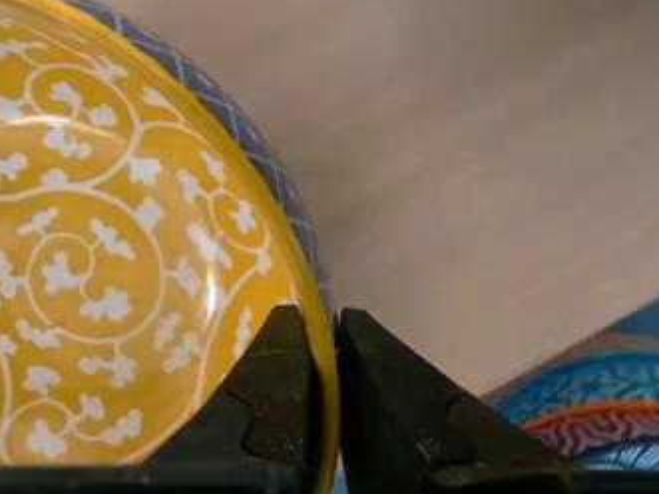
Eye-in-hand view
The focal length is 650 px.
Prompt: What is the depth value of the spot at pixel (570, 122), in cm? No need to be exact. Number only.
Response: 13

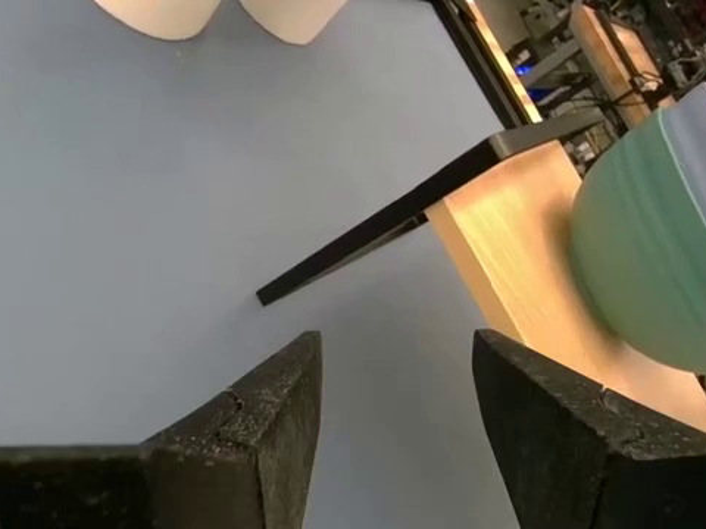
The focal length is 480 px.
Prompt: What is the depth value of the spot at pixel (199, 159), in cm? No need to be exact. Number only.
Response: 33

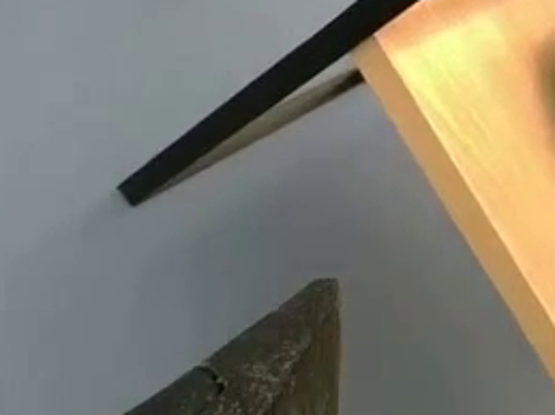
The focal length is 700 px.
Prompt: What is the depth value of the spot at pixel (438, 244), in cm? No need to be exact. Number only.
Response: 46

